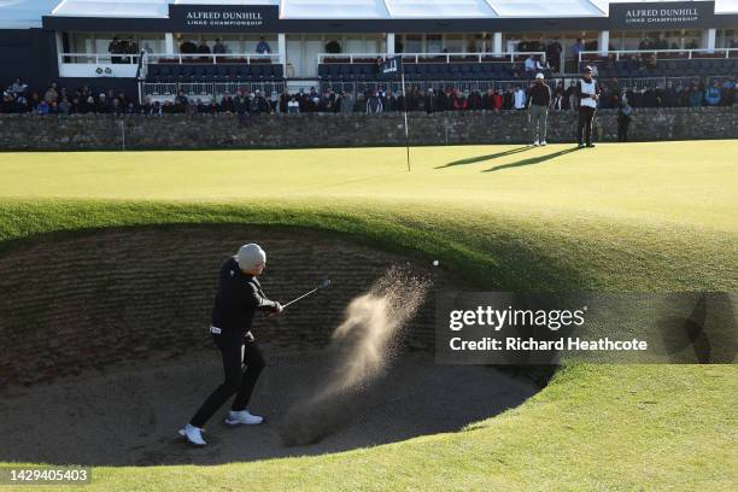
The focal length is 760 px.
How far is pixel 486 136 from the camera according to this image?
3206 cm

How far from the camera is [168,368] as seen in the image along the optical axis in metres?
11.8

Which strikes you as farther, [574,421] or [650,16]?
[650,16]

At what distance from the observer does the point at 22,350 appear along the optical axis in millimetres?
11305

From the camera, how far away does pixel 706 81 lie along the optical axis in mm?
35812

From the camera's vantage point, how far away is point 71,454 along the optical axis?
31.5 ft

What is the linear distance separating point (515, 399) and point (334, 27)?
37.4 meters

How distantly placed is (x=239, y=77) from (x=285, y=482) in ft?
112

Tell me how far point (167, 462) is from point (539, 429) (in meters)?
4.50

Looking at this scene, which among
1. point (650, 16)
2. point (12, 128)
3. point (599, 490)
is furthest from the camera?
point (650, 16)

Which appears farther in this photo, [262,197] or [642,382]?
[262,197]

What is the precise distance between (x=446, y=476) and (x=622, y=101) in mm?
28437

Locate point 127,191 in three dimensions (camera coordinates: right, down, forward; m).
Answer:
(-4.94, -1.12, 15.45)

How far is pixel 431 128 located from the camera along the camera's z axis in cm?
3192

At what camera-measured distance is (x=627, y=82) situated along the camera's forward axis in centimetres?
3712

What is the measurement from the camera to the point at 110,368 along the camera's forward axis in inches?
462

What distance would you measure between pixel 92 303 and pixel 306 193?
15.4 feet

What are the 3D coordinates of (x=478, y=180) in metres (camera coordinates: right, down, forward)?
(2.53, -1.52, 17.55)

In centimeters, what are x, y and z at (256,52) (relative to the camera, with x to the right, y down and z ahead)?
(-666, -1143, 4469)

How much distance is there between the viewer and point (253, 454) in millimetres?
9180

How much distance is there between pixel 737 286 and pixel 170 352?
27.6ft

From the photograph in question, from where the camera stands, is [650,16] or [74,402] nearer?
[74,402]

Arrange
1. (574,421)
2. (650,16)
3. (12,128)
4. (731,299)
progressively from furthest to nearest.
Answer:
1. (650,16)
2. (12,128)
3. (731,299)
4. (574,421)
